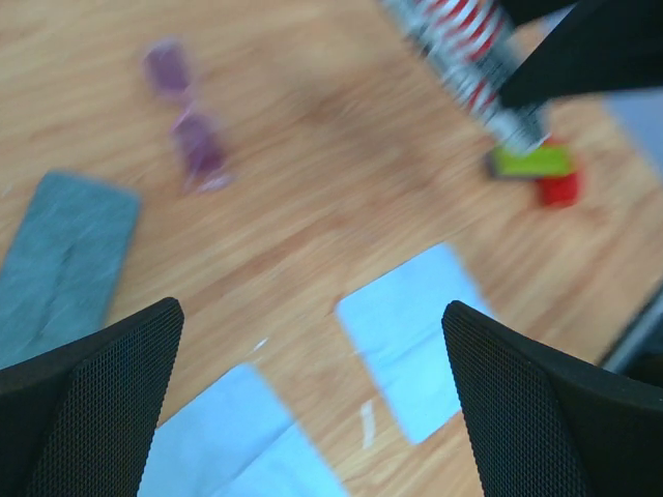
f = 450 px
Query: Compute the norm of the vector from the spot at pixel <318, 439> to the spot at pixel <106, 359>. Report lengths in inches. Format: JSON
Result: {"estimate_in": 10.8}
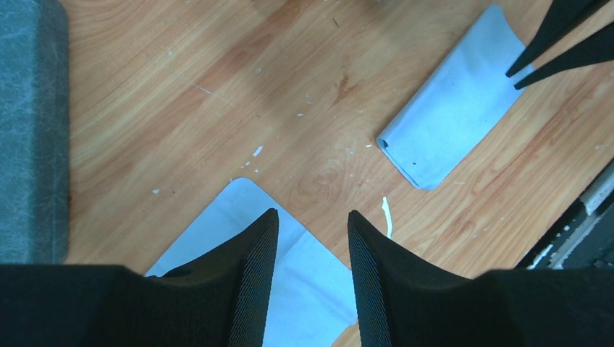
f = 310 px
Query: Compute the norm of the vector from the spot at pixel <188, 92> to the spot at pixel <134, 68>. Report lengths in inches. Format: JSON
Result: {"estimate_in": 1.4}
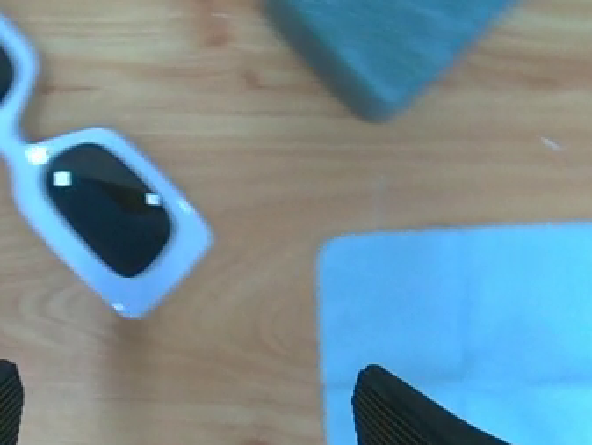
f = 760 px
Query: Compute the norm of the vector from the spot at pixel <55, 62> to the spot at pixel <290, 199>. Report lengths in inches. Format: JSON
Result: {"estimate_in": 4.0}
